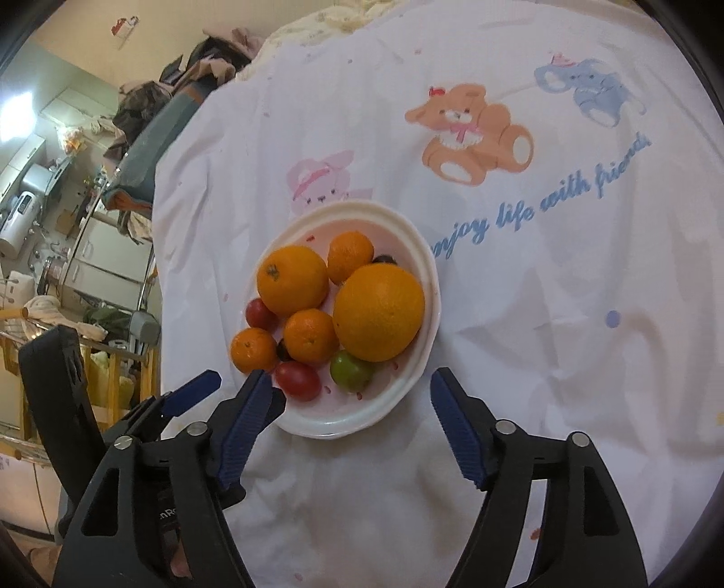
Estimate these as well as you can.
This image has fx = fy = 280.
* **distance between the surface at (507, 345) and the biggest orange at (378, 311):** 83 millimetres
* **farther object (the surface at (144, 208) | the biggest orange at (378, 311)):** the surface at (144, 208)
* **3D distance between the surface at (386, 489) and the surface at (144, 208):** 599 millimetres
